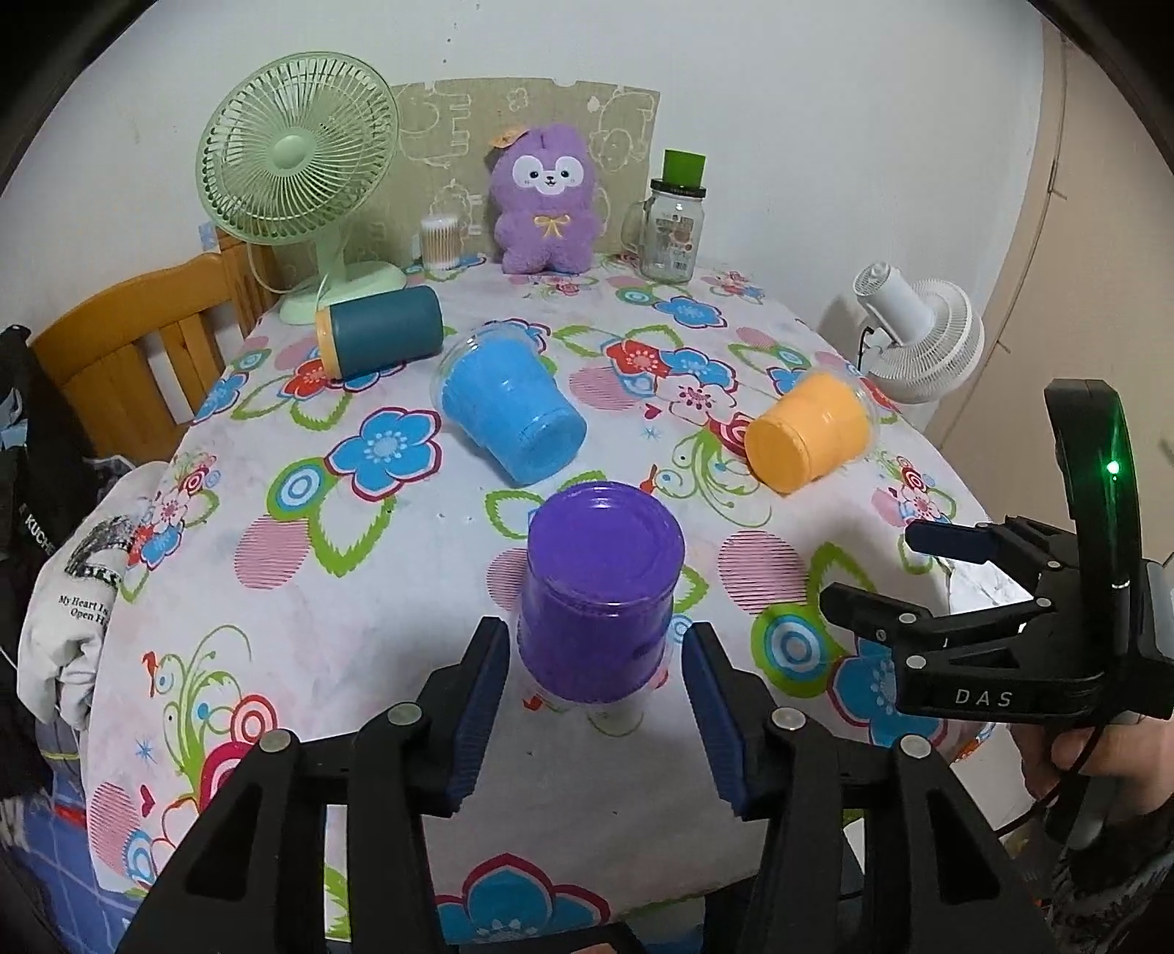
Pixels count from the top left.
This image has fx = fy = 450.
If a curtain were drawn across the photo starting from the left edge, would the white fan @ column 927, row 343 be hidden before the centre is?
No
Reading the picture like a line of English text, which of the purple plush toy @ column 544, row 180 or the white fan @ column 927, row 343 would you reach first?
The purple plush toy
